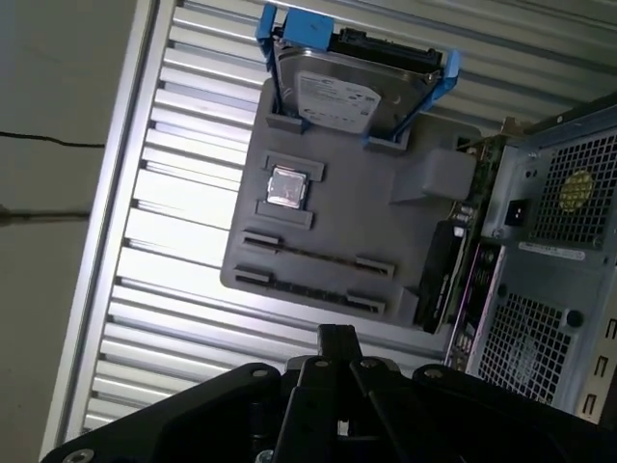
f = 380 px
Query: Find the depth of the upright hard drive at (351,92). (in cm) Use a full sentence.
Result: The estimated depth of the upright hard drive at (351,92) from the camera is 25.7 cm.
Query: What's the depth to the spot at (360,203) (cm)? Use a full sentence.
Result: The range from the camera to the spot at (360,203) is 36.4 cm.
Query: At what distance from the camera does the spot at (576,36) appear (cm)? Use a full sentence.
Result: The distance between the lens and the spot at (576,36) is 36.7 cm.
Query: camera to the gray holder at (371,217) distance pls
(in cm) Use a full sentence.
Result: Along the camera's viewing axis, the gray holder at (371,217) is 36.5 cm out.
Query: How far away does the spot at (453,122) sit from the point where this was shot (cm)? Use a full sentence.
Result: In this image, the depth of the spot at (453,122) is roughly 36.5 cm.
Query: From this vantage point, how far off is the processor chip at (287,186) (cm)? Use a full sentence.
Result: The estimated depth of the processor chip at (287,186) from the camera is 35.2 cm.
